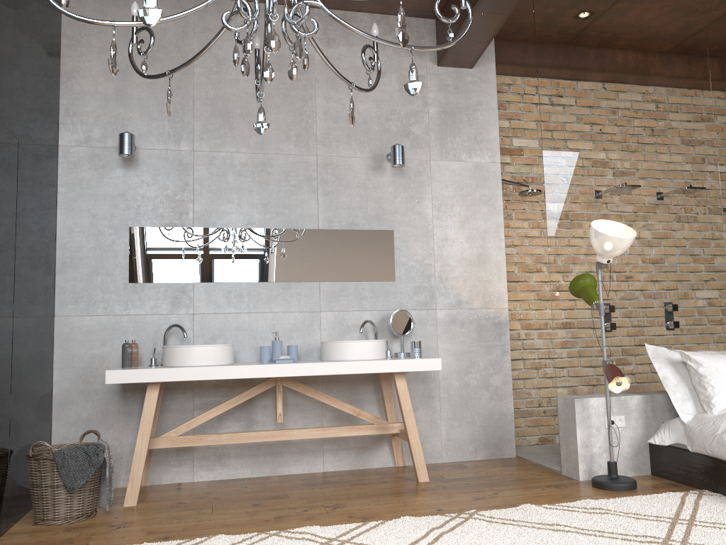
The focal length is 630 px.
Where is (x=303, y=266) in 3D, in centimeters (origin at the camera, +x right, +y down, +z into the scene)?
(-42, -4, 444)

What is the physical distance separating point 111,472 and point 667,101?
4431 millimetres

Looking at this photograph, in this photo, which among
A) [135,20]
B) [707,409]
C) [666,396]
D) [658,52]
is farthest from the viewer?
[658,52]

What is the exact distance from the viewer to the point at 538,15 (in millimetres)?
4380

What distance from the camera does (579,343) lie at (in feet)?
13.7

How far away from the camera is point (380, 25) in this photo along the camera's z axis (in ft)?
15.7

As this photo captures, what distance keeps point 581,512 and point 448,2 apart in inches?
139

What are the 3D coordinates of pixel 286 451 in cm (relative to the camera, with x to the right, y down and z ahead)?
(-52, 122, 429)

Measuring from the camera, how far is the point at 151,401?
145 inches

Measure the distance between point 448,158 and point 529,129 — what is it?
1104mm

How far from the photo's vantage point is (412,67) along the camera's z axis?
229cm

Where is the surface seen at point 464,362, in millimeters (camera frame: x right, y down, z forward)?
(752, 663, 4647)

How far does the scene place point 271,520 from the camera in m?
3.18

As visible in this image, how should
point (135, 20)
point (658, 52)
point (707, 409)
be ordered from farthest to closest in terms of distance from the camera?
1. point (658, 52)
2. point (707, 409)
3. point (135, 20)

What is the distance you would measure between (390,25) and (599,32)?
5.00ft

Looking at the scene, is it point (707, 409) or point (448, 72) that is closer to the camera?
point (707, 409)

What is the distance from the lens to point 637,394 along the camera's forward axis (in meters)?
4.03

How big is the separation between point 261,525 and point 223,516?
0.28 m

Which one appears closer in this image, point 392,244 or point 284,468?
point 284,468

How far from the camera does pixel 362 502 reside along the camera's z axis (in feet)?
11.5

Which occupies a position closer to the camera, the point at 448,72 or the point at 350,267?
the point at 350,267

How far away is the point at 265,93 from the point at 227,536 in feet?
9.81

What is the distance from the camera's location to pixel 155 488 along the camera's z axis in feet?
13.0
